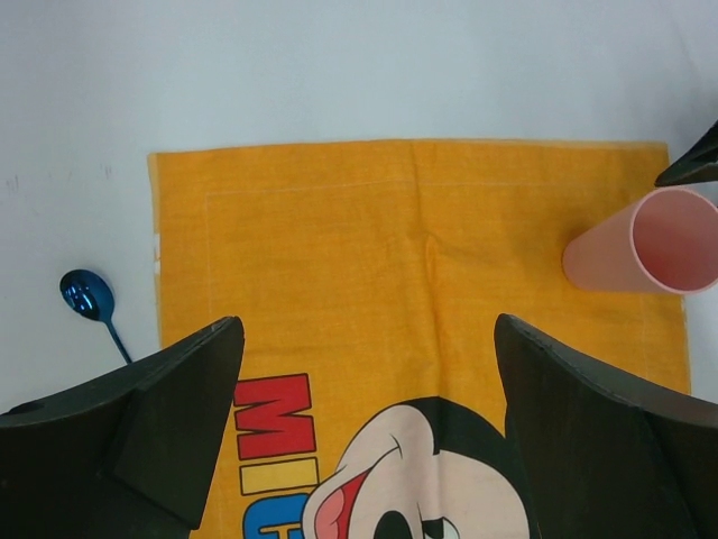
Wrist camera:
The gripper lines up with the blue spoon located at (88, 295) by moving to the left.
The sideways direction that takes the gripper toward the cup located at (645, 241) is right.
